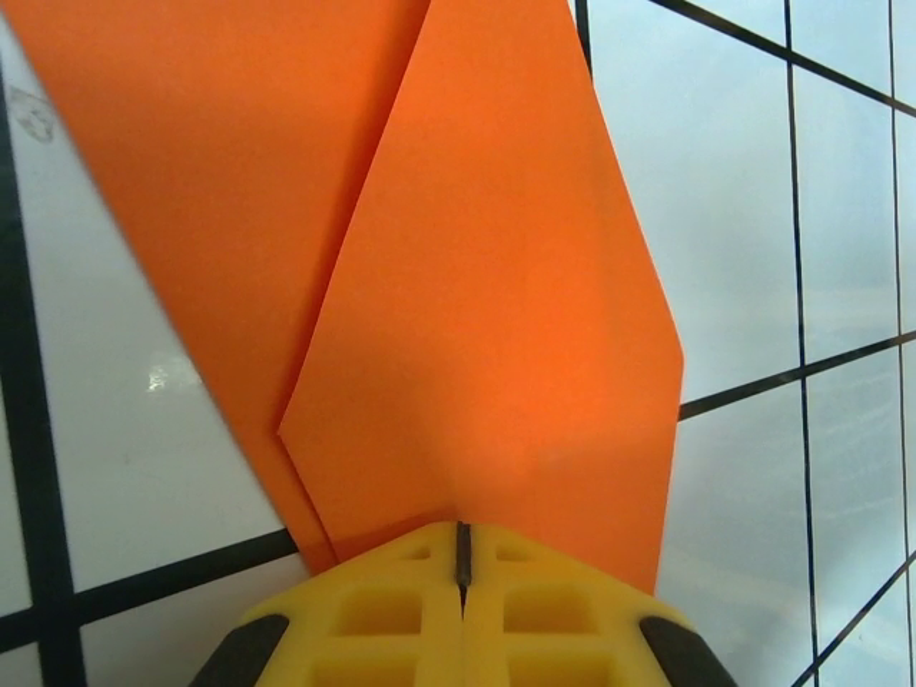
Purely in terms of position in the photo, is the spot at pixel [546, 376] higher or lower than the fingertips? higher
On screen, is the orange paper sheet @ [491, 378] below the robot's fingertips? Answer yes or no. no
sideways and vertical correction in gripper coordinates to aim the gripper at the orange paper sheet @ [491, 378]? right 5 mm, up 22 mm
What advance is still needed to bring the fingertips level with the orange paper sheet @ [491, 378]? 20 mm
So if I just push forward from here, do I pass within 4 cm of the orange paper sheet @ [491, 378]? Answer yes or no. yes
